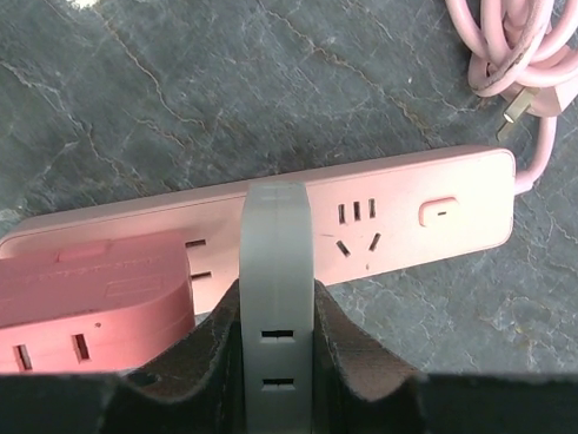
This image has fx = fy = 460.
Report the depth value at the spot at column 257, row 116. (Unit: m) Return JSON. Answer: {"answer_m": 0.19}
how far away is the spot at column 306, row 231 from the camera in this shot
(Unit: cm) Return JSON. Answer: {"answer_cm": 10}
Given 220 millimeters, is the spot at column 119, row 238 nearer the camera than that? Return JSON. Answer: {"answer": true}
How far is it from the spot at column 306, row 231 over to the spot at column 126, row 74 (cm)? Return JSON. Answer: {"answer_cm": 11}
